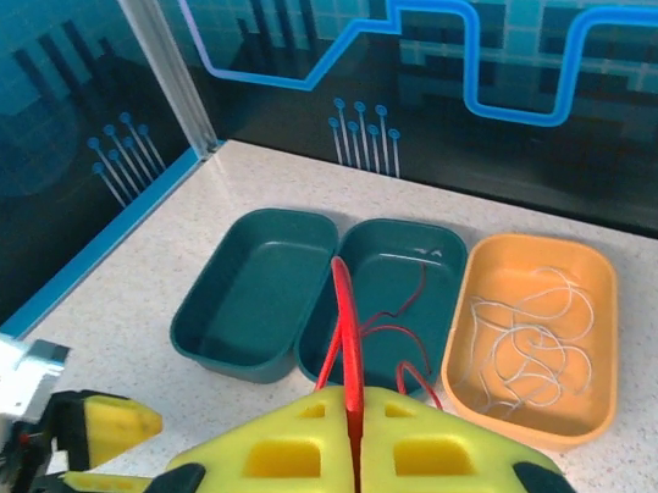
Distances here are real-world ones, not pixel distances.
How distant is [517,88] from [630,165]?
17.0 cm

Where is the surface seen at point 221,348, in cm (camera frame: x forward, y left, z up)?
(63.3, 14.0, -13.3)

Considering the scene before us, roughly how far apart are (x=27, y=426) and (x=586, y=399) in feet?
1.656

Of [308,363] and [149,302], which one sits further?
[149,302]

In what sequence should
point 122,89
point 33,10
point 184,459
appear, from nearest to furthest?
point 184,459, point 33,10, point 122,89

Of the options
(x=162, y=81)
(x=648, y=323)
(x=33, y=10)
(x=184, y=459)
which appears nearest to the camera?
(x=184, y=459)

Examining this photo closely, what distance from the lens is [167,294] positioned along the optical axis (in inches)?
28.27

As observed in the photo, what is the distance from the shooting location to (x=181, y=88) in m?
0.895

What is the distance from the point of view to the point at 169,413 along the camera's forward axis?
591 millimetres

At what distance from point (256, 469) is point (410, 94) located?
2.151ft

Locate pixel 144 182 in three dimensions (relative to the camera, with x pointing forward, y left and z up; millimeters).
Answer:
(911, 347, 121)

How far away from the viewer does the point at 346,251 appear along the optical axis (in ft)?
2.094

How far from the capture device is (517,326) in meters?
0.567

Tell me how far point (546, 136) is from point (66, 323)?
72.5cm

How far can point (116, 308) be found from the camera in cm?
71.9

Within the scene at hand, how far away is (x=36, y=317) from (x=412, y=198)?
24.03 inches

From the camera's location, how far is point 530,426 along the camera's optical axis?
493mm

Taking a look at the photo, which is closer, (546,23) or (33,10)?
(546,23)

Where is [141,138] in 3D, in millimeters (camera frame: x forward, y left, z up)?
(876, 341, 197)

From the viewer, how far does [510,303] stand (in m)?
0.591

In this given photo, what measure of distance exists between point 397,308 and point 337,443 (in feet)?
1.841

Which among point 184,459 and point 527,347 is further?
point 527,347

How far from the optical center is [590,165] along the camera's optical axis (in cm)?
59.9
